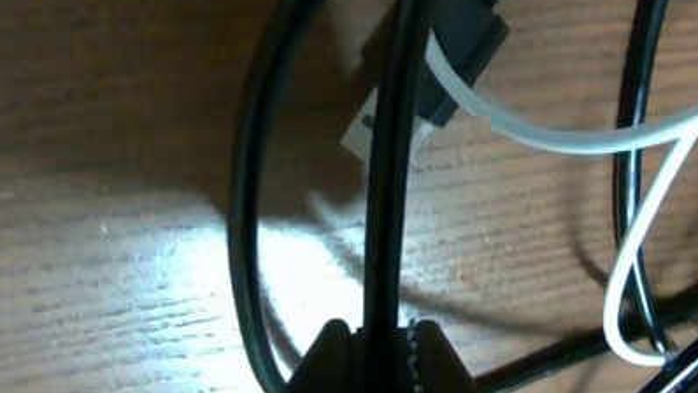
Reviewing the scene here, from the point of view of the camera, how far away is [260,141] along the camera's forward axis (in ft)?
0.338

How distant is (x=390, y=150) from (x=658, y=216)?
0.081m

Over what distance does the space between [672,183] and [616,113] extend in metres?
0.027

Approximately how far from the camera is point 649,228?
136 millimetres

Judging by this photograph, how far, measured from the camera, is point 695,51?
4.57 inches

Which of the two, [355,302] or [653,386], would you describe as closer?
[355,302]

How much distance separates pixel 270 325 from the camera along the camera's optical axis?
123 millimetres

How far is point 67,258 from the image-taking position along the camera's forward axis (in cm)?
10.7

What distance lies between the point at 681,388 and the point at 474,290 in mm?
67

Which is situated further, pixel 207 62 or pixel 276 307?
pixel 276 307

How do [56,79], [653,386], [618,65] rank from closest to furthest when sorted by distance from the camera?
[56,79]
[618,65]
[653,386]

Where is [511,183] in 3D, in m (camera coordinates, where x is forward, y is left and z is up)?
(0.121, -0.035, 0.003)

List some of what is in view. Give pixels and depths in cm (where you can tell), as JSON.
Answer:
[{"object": "black plug", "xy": [467, 28], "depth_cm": 10.1}, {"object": "black cable", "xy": [383, 151]}]

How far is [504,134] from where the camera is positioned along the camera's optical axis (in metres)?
0.109

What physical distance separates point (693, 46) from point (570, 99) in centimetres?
3.0

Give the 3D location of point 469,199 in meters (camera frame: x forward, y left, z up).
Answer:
(0.120, -0.026, 0.000)

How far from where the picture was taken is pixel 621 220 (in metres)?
0.128

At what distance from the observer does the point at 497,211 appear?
123 millimetres
